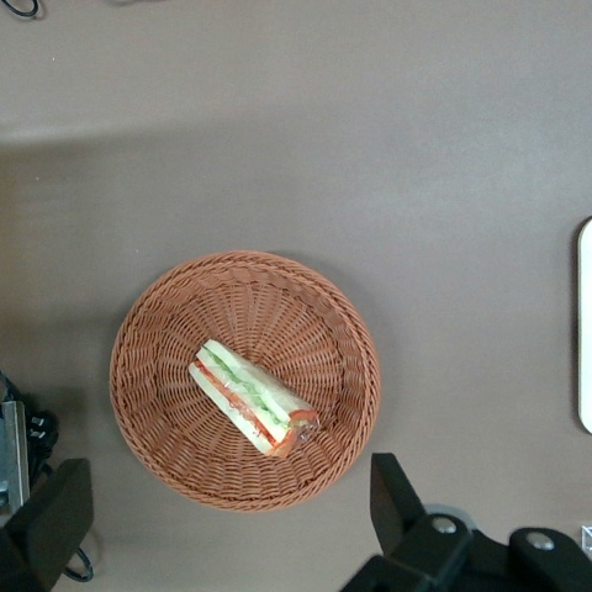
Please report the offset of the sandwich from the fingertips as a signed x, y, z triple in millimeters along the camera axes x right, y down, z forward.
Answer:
(-30, 44, 313)
